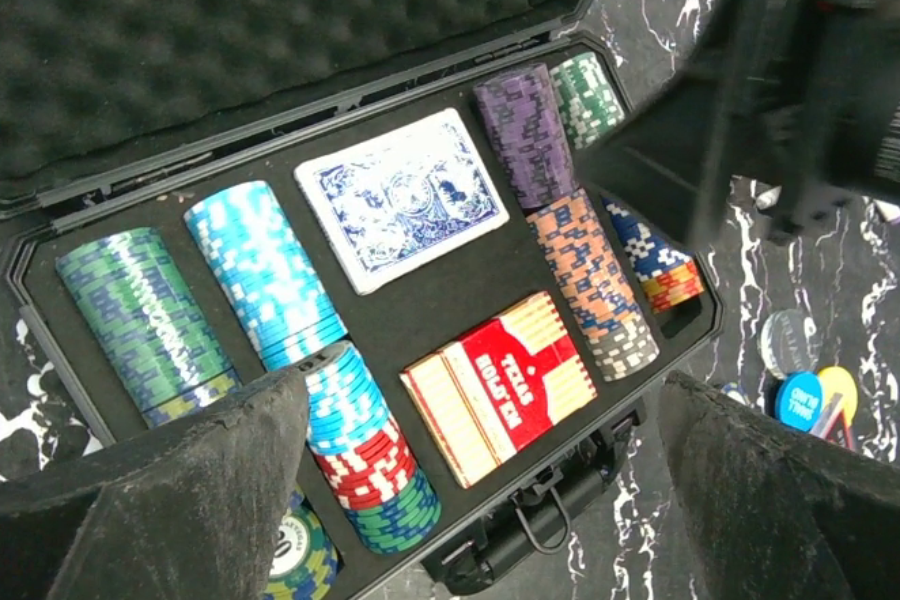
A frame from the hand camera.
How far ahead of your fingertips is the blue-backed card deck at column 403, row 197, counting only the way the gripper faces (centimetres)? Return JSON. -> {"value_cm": 14.5}
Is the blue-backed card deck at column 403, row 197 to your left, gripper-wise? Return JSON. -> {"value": true}
